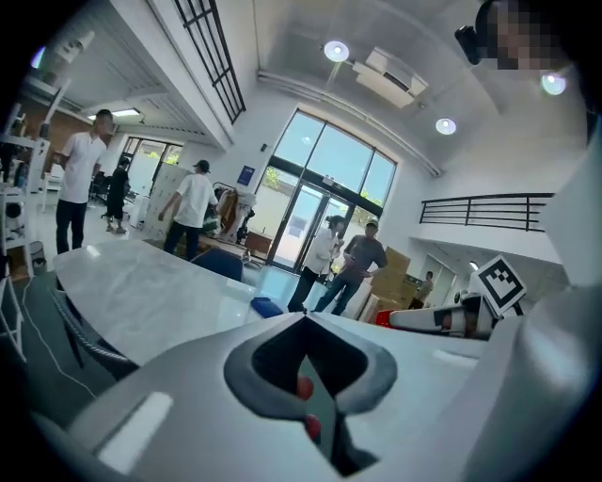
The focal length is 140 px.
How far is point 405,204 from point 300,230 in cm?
319.1

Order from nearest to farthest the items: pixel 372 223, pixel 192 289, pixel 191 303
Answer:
1. pixel 191 303
2. pixel 192 289
3. pixel 372 223

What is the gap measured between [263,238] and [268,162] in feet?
6.11

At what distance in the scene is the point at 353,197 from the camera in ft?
11.79

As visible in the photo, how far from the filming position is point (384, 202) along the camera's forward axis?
3743 mm

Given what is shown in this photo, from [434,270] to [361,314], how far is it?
164.03 inches

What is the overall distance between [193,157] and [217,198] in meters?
1.60

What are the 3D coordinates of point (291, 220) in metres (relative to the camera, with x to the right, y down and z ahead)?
(-0.275, -0.598, 3.518)

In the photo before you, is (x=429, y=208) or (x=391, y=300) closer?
(x=391, y=300)

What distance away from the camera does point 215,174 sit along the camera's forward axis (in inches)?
111.79

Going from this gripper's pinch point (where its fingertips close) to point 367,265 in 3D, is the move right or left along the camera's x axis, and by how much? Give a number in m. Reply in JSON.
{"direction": "right", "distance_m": 0.878}

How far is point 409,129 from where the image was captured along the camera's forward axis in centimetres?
287.6

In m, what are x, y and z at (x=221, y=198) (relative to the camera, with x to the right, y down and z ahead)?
(-1.592, -0.921, 2.527)

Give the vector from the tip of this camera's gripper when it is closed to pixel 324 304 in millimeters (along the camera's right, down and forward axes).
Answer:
(312, 825, 1875)

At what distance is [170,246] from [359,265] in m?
2.48

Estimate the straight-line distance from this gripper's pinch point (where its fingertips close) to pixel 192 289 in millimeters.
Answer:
692

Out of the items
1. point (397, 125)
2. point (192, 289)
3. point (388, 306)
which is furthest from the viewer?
point (397, 125)

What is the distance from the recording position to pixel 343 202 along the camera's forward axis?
11.857 feet

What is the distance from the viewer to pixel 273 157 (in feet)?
10.34

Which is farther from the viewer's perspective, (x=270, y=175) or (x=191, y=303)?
(x=270, y=175)

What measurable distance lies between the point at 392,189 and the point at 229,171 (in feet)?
14.15

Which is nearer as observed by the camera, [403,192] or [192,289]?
[192,289]

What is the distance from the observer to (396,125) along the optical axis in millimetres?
2819

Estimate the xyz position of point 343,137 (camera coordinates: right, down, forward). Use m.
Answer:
(1.169, -3.004, 3.376)

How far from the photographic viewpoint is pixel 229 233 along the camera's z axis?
288.8 centimetres

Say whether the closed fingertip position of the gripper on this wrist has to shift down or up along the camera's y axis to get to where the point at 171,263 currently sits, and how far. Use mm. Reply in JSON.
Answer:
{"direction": "down", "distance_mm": 50}

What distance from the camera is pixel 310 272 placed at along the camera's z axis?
1805mm
